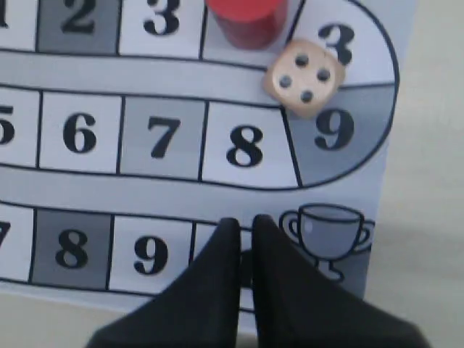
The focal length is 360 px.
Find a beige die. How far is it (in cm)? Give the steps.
Location: (307, 75)
Opposite edges: (284, 104), (325, 50)
Span in pixels = sqrt((325 - 284)**2 + (104 - 50)**2) = 68 px
Real span ~ 2.8 cm
Distance from the camera = focal length * real span / span in pixels = 360 * 2.8 / 68 = 14.8 cm
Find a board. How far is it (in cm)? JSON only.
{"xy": [143, 134], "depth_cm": 19.5}
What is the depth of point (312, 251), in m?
0.19
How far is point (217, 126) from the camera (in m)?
0.19
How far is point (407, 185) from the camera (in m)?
0.18
